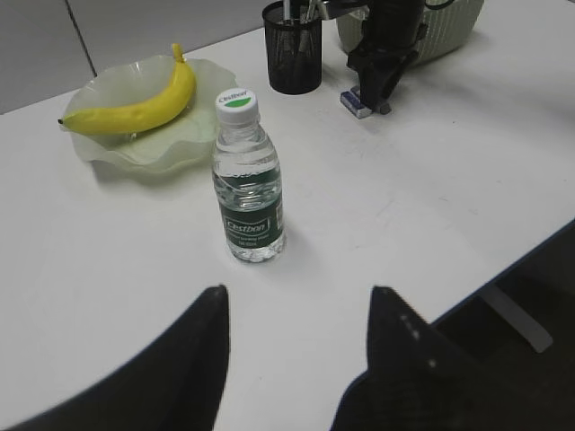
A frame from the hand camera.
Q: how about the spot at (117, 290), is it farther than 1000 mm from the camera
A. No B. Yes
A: A
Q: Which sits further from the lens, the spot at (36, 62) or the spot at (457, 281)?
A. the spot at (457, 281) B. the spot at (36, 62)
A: B
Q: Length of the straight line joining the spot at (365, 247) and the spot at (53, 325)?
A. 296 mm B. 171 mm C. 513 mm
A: A
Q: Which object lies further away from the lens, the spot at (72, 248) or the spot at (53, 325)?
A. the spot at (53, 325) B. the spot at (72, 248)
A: B
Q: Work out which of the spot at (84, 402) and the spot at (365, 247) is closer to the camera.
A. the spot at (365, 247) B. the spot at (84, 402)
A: B
